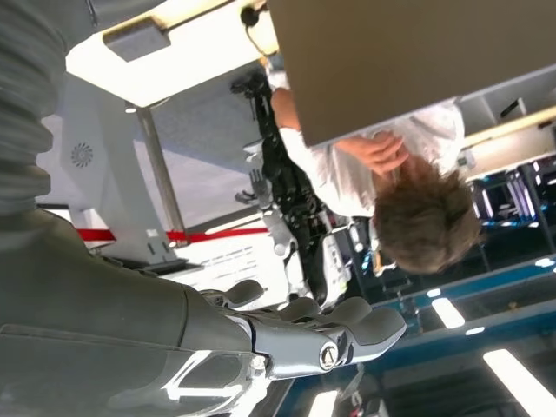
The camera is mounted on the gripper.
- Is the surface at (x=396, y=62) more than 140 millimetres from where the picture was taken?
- Yes
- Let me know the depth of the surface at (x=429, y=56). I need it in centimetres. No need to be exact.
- 29 centimetres
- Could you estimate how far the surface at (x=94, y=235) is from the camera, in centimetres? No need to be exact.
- 137 centimetres
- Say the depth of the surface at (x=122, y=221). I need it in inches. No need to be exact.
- 53 inches
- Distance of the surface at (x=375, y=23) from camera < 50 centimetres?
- Yes
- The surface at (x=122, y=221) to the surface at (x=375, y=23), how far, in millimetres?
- 1212 millimetres
